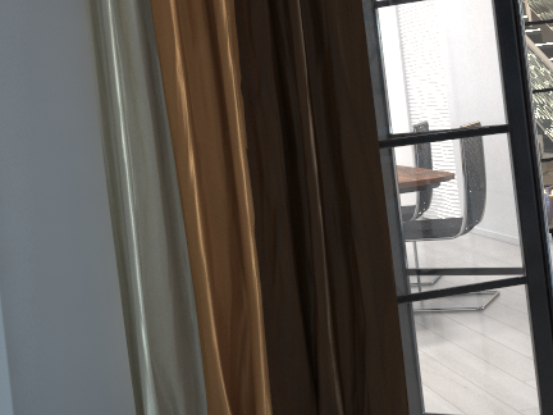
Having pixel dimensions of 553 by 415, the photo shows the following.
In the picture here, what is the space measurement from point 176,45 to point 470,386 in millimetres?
1564

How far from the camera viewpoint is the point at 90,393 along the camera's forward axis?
3.46m

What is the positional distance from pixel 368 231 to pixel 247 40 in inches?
26.5

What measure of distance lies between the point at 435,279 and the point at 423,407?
0.43 metres

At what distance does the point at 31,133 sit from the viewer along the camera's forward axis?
337 cm

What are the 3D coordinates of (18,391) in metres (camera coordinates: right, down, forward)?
(-0.76, 0.53, 3.42)

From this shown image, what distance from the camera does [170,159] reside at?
11.2ft

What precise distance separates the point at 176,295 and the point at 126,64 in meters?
0.70

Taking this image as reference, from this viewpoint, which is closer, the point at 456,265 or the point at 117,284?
the point at 117,284

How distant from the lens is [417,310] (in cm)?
387

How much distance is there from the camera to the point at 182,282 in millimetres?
3450

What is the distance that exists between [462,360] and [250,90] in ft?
4.04

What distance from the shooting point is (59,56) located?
3.36m

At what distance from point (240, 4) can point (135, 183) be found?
62cm

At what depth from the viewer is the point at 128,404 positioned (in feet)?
11.4

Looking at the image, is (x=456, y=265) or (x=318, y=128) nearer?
(x=318, y=128)

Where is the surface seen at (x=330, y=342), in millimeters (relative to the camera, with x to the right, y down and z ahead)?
(161, 394, 3407)

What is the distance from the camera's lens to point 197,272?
11.0 ft

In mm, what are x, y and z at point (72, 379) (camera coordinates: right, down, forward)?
(-605, 505, 3446)

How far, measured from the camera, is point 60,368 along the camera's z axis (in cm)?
344

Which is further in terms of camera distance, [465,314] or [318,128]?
[465,314]
